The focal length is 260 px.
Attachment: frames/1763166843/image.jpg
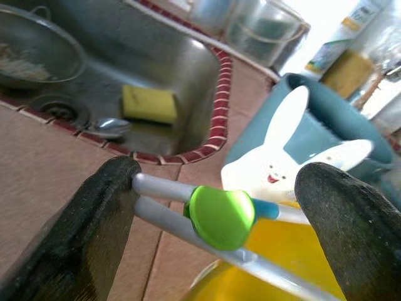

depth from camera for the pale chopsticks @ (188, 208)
~8.7 centimetres
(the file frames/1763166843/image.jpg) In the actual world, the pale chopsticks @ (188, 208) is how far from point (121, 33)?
~45.0 centimetres
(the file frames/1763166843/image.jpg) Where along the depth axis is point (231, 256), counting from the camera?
~8.5 centimetres
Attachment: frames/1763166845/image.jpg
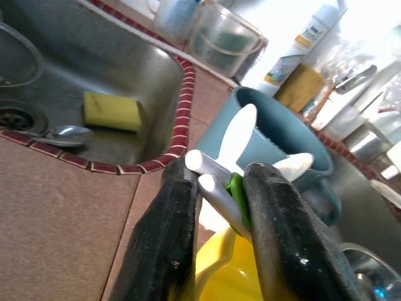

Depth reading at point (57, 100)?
~42.9 centimetres
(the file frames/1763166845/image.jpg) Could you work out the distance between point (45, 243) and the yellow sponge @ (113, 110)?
~34.4 centimetres
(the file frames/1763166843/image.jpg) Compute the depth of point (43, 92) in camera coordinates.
~39.6 centimetres
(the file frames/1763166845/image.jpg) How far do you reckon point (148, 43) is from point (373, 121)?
~55.0 centimetres
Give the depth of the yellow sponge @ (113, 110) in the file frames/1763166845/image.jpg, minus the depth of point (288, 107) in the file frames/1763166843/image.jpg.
31.3 centimetres
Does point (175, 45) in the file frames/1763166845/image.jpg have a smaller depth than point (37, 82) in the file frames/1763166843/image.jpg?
nope
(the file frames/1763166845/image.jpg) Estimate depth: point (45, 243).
~14.1 centimetres
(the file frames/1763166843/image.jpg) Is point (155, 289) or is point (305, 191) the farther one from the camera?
point (155, 289)
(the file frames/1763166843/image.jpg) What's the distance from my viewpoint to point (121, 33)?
~44.8 centimetres
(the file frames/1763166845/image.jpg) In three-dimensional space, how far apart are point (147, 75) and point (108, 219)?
~35.5 centimetres
